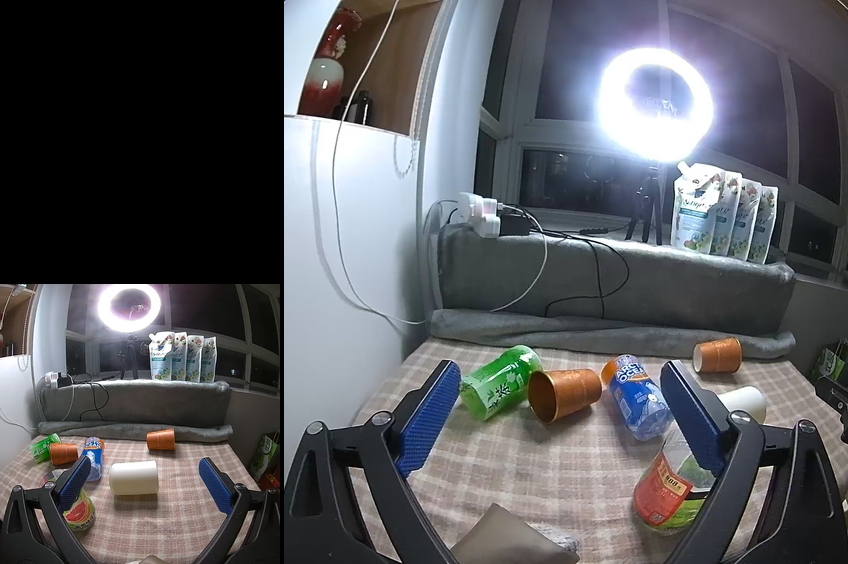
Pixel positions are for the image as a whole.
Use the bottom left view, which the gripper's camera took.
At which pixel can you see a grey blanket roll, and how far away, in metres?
[134, 430], 0.458 metres

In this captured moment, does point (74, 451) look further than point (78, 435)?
No

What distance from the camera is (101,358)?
3.719 feet

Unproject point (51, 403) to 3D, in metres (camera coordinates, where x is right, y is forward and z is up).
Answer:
(-0.404, 0.500, 0.091)

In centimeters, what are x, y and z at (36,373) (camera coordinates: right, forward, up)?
(-52.2, 48.3, 24.7)

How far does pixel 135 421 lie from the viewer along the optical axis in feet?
1.599

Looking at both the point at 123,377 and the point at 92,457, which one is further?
the point at 123,377

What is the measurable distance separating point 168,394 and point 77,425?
1.203ft

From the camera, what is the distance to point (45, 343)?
47.8cm

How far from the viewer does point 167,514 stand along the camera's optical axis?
0.208m

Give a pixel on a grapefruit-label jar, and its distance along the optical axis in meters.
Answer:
[79,510], 0.165 meters

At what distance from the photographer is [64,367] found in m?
0.710

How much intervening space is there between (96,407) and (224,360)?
122.4 cm

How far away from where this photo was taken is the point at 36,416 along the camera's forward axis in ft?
1.735

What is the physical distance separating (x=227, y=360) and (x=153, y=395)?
1.088m

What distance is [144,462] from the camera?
260 millimetres

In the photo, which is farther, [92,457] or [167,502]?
[92,457]

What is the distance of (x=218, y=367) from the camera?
1.025 meters

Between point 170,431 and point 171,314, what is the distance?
112.3 cm

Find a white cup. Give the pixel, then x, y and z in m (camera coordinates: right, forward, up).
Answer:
(134, 477), at (-0.011, 0.235, -0.100)
